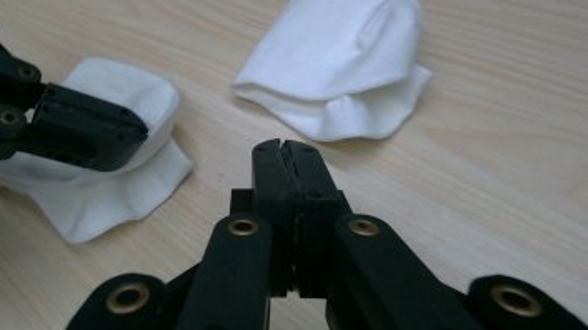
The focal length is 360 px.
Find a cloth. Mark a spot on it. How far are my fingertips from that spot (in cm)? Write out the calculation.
Where the fingertips would meet: pixel (279, 167), depth ≈ 11.2 cm
Cloth: pixel (330, 72), depth ≈ 18.2 cm
Forward = object depth - fingertip depth = 18.2 - 11.2 = 7.0 cm
Right of the fingertips ≈ 3.1 cm
Down from the fingertips ≈ -4.4 cm
Total distance = sqrt(forward^2 + right^2 + down^2) = sqrt(7.0^2 + 3.1^2 + (-4.4)^2) = 8.8 cm
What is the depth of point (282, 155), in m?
0.091
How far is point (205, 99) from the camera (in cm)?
20.1
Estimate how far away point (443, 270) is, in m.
0.135
